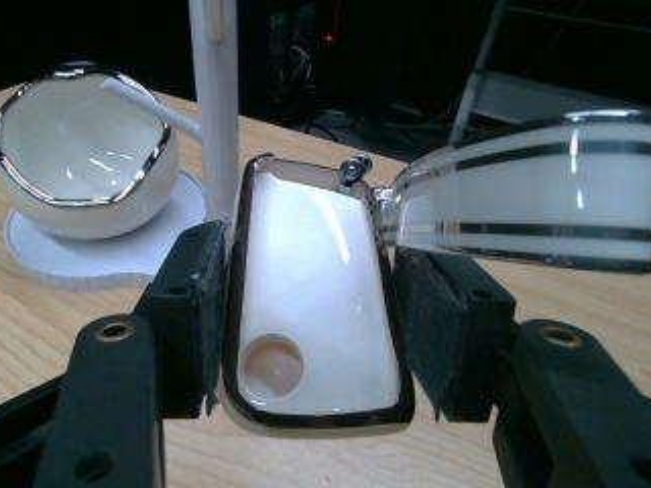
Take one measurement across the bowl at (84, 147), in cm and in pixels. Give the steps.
Real span ≈ 12.7 cm
Opposite edges: (44, 76), (126, 230)
Span in pixels = √((126 − 44)² + (230 − 76)²) = 174 px
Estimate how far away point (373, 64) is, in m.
1.64
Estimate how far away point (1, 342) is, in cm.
29.2
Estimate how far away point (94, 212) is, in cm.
30.2
